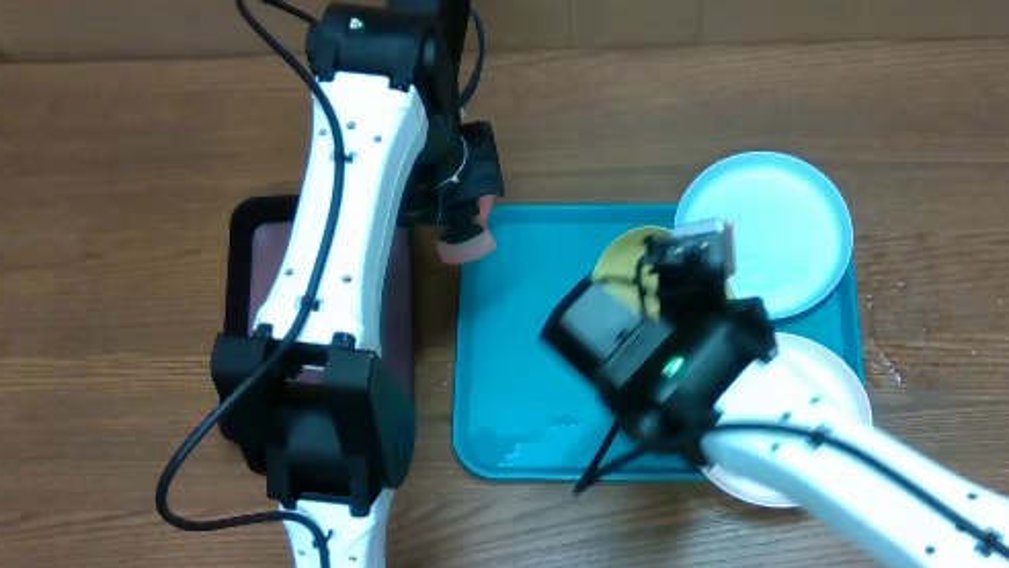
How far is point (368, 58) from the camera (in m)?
0.585
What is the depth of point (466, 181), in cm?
76.2
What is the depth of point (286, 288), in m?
0.540
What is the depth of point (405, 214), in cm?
76.1
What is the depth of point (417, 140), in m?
0.606
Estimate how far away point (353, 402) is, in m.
0.526
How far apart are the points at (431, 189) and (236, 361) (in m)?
0.268
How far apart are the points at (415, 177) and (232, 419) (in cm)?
25.9
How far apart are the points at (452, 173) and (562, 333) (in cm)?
20.1
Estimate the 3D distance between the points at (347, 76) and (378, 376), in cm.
19.5
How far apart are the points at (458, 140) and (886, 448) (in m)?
0.414
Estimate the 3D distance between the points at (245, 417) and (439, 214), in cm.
28.2
